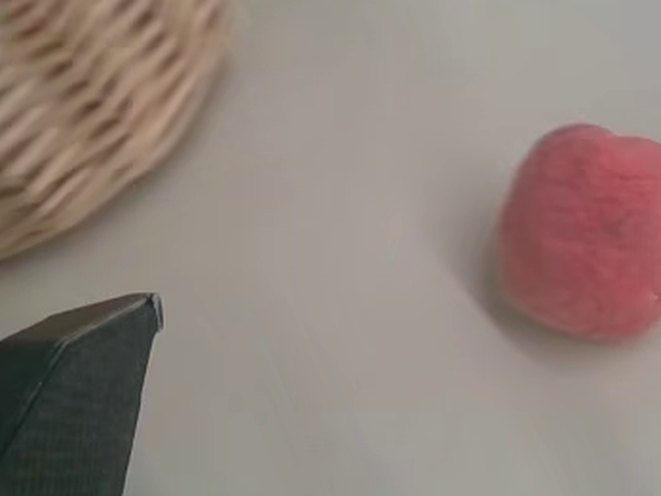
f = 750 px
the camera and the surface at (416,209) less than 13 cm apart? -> No.
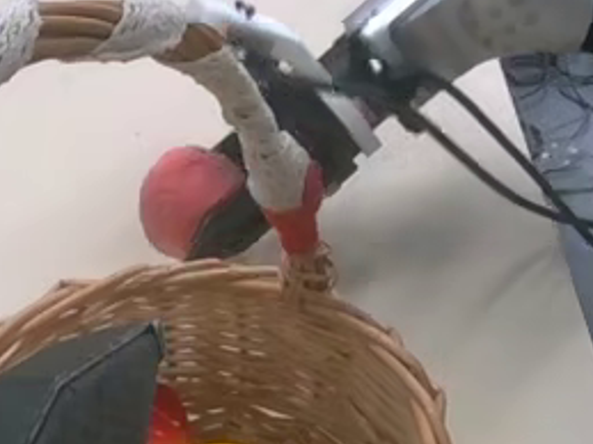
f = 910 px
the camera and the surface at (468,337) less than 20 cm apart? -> No.
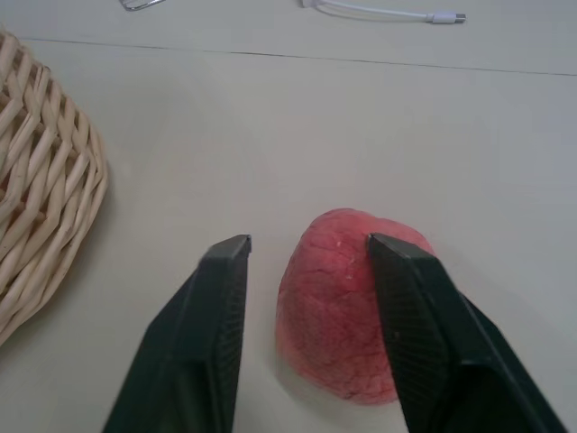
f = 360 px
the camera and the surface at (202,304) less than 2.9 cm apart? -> No.
